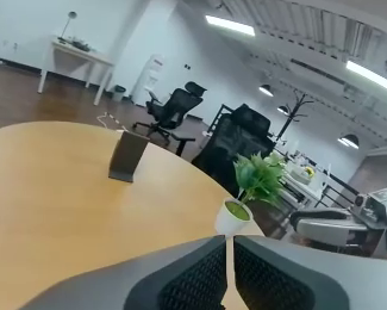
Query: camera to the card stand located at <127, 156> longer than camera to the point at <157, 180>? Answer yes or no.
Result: no
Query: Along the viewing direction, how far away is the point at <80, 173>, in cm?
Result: 51.9 centimetres
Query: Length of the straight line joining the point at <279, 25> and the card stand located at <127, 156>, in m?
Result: 4.017 metres
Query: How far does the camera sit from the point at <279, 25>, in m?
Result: 2.882 metres
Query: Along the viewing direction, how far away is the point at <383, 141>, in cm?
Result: 329.7 centimetres
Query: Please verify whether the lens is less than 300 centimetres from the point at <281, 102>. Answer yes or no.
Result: no
